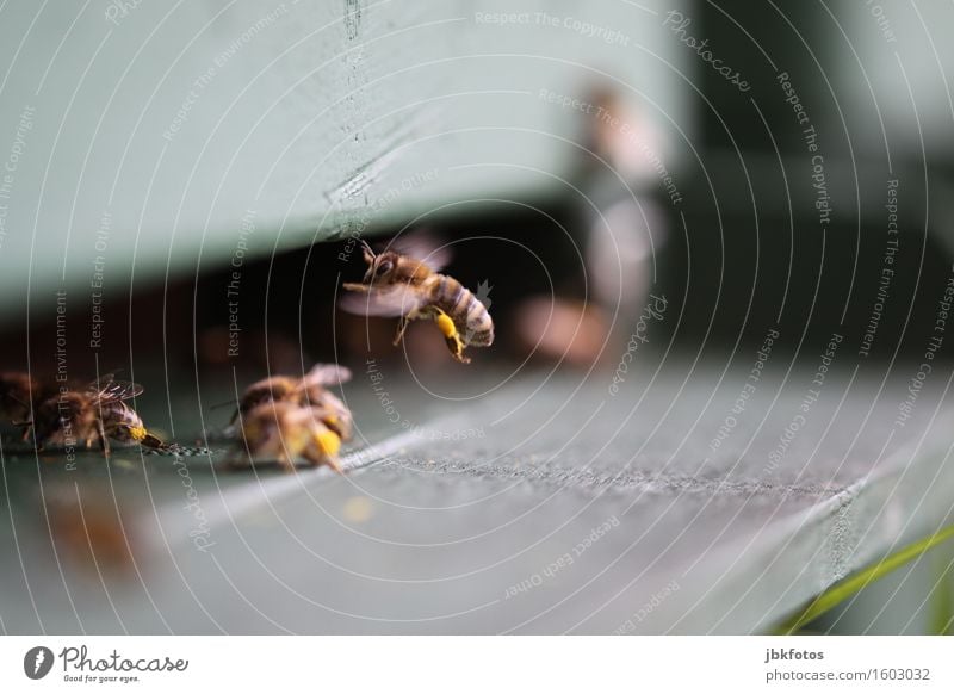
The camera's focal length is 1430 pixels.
lens-to-honeybee in flight located at (x=420, y=296) distance: 121 millimeters
distance camera to point (x=787, y=488): 120 millimeters
point (x=265, y=377) / the honeybee in flight located at (x=420, y=296) distance: 15 millimeters
point (x=265, y=377) depth (from camera): 123 millimeters
point (x=445, y=204) distance from lens: 125 millimeters
point (x=160, y=110) camera range: 124 millimeters
range point (x=445, y=204) to point (x=787, y=488): 38 millimeters
